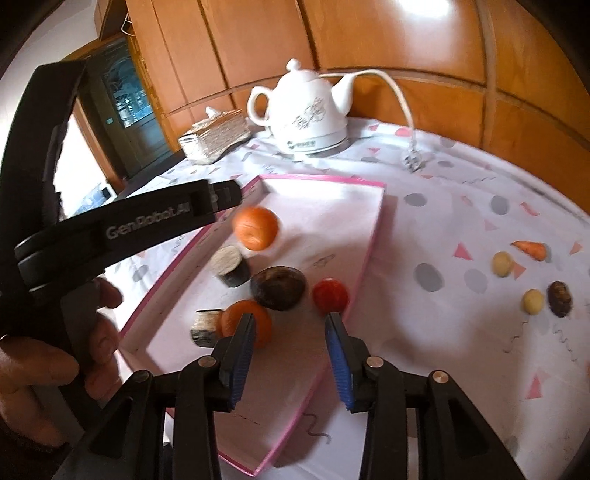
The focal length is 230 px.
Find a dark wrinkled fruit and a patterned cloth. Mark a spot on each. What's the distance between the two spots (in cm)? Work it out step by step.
Dark wrinkled fruit: pixel (279, 287), depth ≈ 17.6 cm
Patterned cloth: pixel (433, 307), depth ≈ 16.0 cm
Offset across the image ≈ 13.0 cm
Depth offset = 17.6 − 16.0 = 1.6 cm
Total distance = √(offset across the image² + depth offset²) = √(13.0² + 1.6²) = 13.1 cm
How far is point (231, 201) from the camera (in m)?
0.143
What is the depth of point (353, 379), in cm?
6.9
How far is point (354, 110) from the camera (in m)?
0.420
